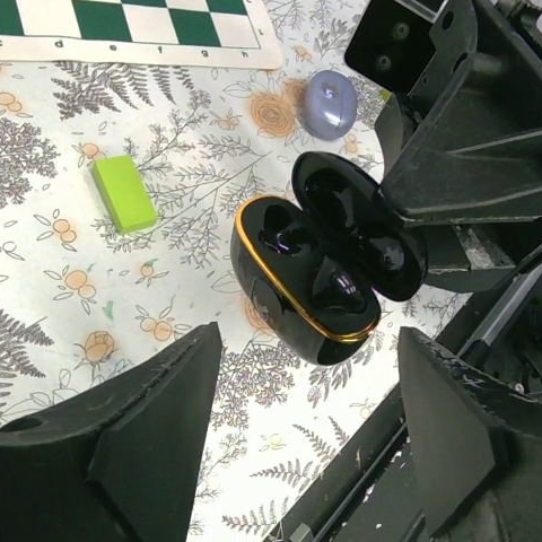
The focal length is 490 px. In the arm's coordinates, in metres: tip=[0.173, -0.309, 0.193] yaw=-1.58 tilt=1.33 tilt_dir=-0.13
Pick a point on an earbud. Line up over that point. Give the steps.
Earbud: pixel (337, 294)
Spot straight below the gripper: (306, 337)
Offset right in the image ≈ -0.001 m
Offset up in the image ≈ 0.006 m
Image right, in the arm's axes = (cos(yaw), sin(yaw)) = (cos(-1.58), sin(-1.58)) = (-0.009, -1.000)
Image up, in the arm's axes = (-sin(yaw), cos(yaw)) = (1.000, -0.009)
Move = offset right * image right + offset up * image up = -0.001 * (-0.009, -1.000) + 0.006 * (1.000, -0.009) = (0.006, 0.001) m
Goal = tip + move = (0.173, -0.309) + (0.006, 0.001) = (0.179, -0.308) m
Distance to move = sqrt(0.006^2 + 0.001^2) = 0.006 m
Lined up before the move (within 0.02 m)? 0.006 < 0.02, so yes
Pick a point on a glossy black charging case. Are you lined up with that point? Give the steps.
Glossy black charging case: pixel (326, 251)
Spot straight below the gripper: (306, 337)
Offset right in the image ≈ -0.004 m
Offset up in the image ≈ 0.020 m
Image right, in the arm's axes = (cos(yaw), sin(yaw)) = (cos(-1.58), sin(-1.58)) = (-0.009, -1.000)
Image up, in the arm's axes = (-sin(yaw), cos(yaw)) = (1.000, -0.009)
Move = offset right * image right + offset up * image up = -0.004 * (-0.009, -1.000) + 0.020 * (1.000, -0.009) = (0.020, 0.004) m
Goal = tip + move = (0.173, -0.309) + (0.020, 0.004) = (0.193, -0.305) m
Distance to move = sqrt(0.020^2 + 0.004^2) = 0.02040 m
Lined up (within 0.02 m)? 0.02040 >= 0.02, so no
